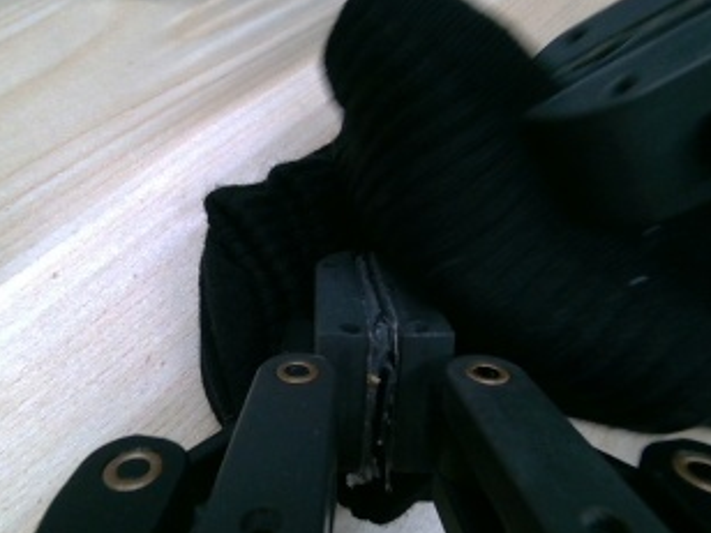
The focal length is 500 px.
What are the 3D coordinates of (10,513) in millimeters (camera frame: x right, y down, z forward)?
(-67, 48, 91)

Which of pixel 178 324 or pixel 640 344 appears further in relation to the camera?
pixel 178 324

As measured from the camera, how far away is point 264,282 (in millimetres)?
96

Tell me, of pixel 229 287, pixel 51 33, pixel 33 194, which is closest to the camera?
pixel 229 287

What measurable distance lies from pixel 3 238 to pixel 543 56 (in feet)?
0.390

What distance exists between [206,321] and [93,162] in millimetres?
56

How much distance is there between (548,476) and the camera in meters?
0.044

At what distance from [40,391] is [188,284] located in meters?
0.038

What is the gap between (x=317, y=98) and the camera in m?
0.151

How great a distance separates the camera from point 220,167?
0.133m

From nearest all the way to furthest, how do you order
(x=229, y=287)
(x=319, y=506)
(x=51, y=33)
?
(x=319, y=506) < (x=229, y=287) < (x=51, y=33)

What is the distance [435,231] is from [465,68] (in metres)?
0.024

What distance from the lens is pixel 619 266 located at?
7.2 cm

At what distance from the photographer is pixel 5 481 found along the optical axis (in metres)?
0.093

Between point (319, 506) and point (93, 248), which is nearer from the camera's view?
point (319, 506)

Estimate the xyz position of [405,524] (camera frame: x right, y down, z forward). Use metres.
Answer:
(0.010, 0.052, 0.102)

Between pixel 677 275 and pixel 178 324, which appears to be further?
pixel 178 324

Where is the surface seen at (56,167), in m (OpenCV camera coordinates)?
(-0.076, -0.025, 0.122)

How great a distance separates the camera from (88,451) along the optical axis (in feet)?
0.323

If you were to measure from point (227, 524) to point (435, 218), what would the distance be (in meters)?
0.048

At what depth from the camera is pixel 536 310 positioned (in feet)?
0.230

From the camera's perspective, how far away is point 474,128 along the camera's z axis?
0.071m

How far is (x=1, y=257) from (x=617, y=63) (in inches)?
4.95
